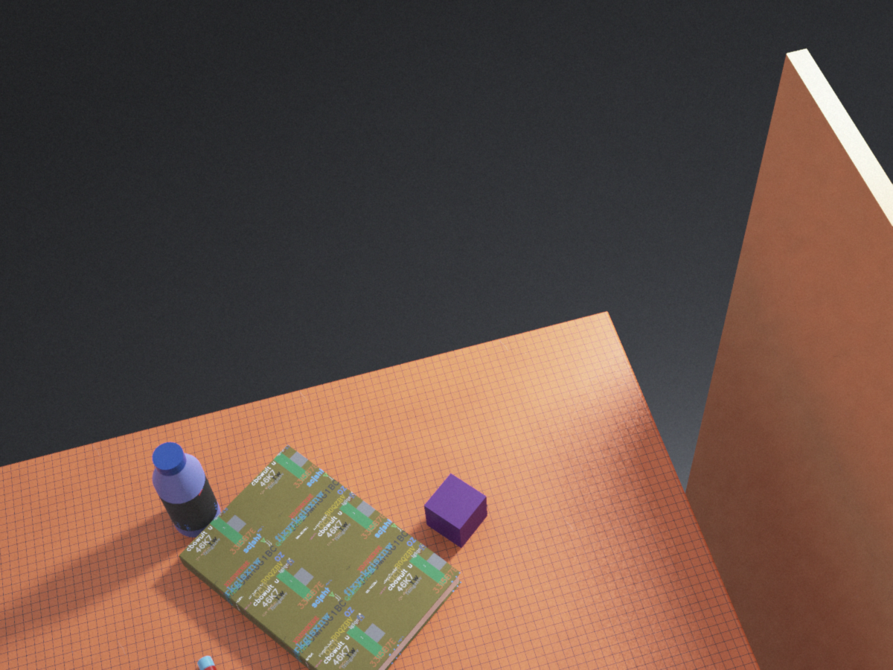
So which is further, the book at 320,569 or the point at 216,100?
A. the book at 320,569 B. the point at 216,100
B.
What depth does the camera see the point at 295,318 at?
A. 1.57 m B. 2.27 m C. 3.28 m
B.
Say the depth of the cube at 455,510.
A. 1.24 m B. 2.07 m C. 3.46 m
A.
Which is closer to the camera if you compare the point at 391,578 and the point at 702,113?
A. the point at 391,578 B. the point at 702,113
A.
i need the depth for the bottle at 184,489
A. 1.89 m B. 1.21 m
B.
